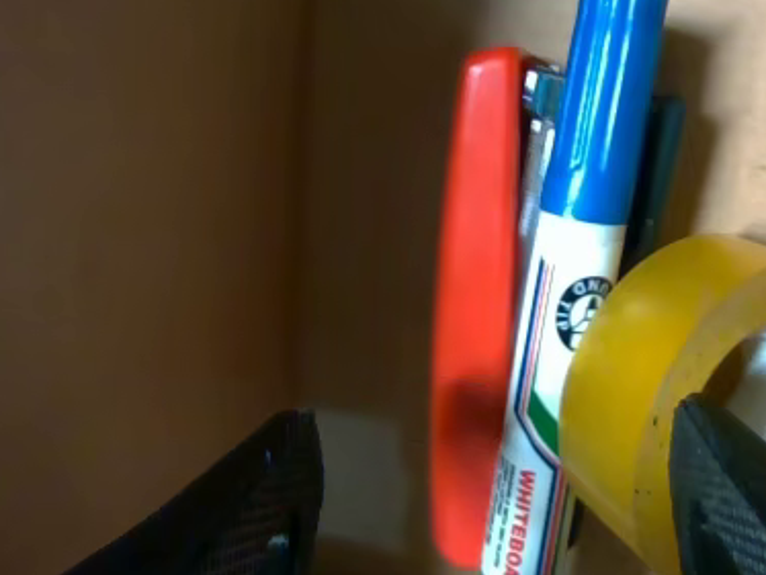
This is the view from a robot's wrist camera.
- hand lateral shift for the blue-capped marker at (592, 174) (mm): 17 to the right
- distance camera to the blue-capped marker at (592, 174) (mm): 107
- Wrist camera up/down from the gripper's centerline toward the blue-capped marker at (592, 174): up
